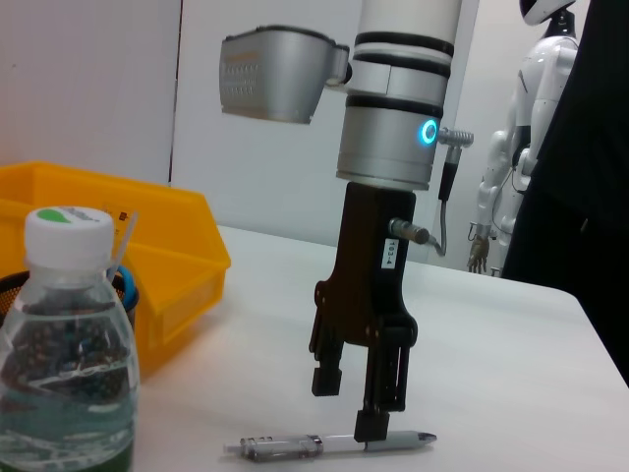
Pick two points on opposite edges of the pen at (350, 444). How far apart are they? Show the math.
Physical size ≈ 14.6 cm
Opposite edges: (224, 451), (434, 441)
Size in pixels = sqrt((434 - 224)^2 + (451 - 441)^2) = 210 px
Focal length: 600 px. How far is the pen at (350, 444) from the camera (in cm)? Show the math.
Depth = focal length * physical size / size in pixels = 600 * 14.6 / 210 = 41.7 cm
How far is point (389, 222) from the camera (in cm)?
32.2
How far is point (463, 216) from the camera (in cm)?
256.8
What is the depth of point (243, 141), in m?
0.881
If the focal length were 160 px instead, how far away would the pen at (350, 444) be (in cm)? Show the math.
Depth = focal length * physical size / size in pixels = 160 * 14.6 / 210 = 11.1 cm
